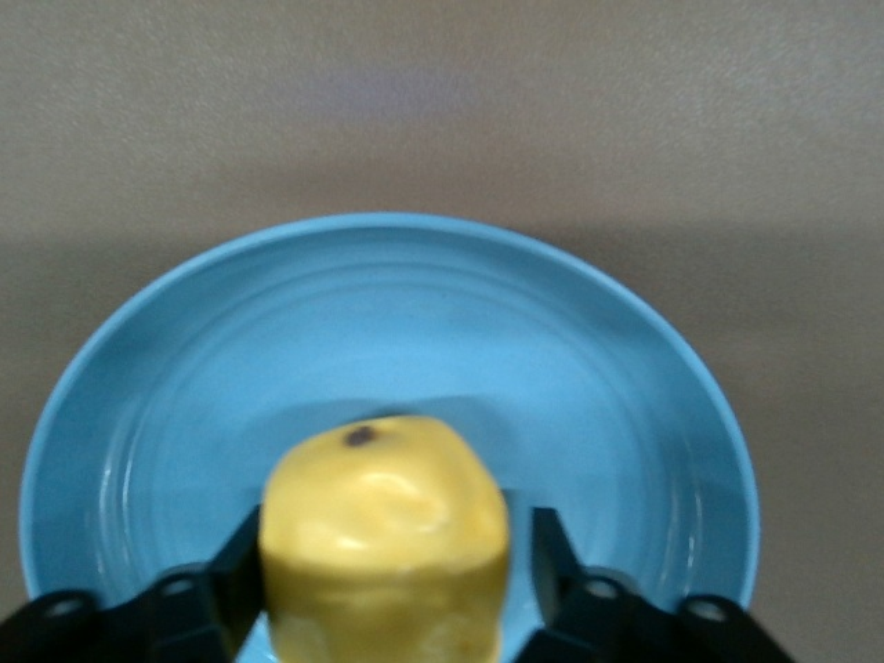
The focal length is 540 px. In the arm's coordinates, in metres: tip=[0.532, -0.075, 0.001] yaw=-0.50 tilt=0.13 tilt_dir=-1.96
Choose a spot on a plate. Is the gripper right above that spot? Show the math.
Plate: pixel (415, 303)
Spot straight below the gripper: (410, 528)
Offset right in the image: about 0.003 m
Offset up in the image: about 0.070 m
Image right, in the arm's axes = (cos(yaw), sin(yaw)) = (cos(-0.50), sin(-0.50)) = (0.878, -0.479)
Image up, in the arm's axes = (-sin(yaw), cos(yaw)) = (0.479, 0.878)
Move = offset right * image right + offset up * image up = 0.003 * (0.878, -0.479) + 0.070 * (0.479, 0.878) = (0.036, 0.060) m
Target = tip + move = (0.532, -0.075) + (0.036, 0.060) = (0.568, -0.015) m
Distance to move = sqrt(0.036^2 + 0.060^2) = 0.070 m
Lined up (within 0.02 m)? 0.070 >= 0.02, so no
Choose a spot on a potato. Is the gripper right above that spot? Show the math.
Potato: pixel (386, 531)
Spot straight below the gripper: (410, 528)
Offset right in the image: about -0.004 m
Offset up in the image: about 0.025 m
Image right, in the arm's axes = (cos(yaw), sin(yaw)) = (cos(-0.50), sin(-0.50)) = (0.878, -0.479)
Image up, in the arm's axes = (-sin(yaw), cos(yaw)) = (0.479, 0.878)
Move = offset right * image right + offset up * image up = -0.004 * (0.878, -0.479) + 0.025 * (0.479, 0.878) = (0.008, 0.024) m
Target = tip + move = (0.532, -0.075) + (0.008, 0.024) = (0.540, -0.051) m
Distance to move = sqrt(0.008^2 + 0.024^2) = 0.025 m
Lined up (within 0.02 m)? 0.025 >= 0.02, so no
